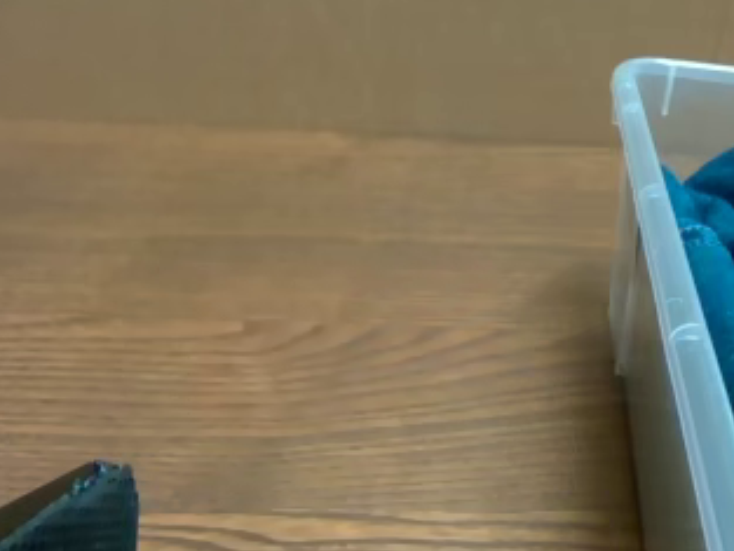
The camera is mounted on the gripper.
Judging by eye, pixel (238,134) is 618 mm from the camera.
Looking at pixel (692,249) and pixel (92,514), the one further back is pixel (692,249).
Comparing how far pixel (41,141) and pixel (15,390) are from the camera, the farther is pixel (41,141).
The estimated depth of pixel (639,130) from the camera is 295 mm.
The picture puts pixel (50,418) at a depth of 357 mm.
